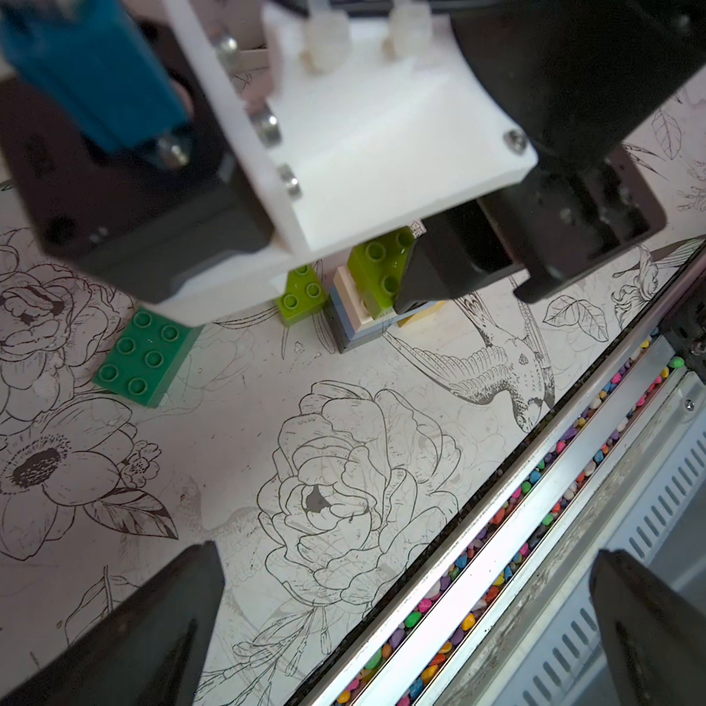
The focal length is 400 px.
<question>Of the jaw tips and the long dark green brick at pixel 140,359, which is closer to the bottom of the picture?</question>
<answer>The jaw tips are closer to the bottom edge than the long dark green brick at pixel 140,359.</answer>
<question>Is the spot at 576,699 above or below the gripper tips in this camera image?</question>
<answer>The spot at 576,699 appears below the gripper tips in the camera image.</answer>
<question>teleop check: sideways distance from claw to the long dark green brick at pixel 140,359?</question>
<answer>It's 15.3 centimetres to the left.</answer>
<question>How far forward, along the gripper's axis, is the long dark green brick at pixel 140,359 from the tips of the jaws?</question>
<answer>13.6 centimetres in the pointing direction.</answer>
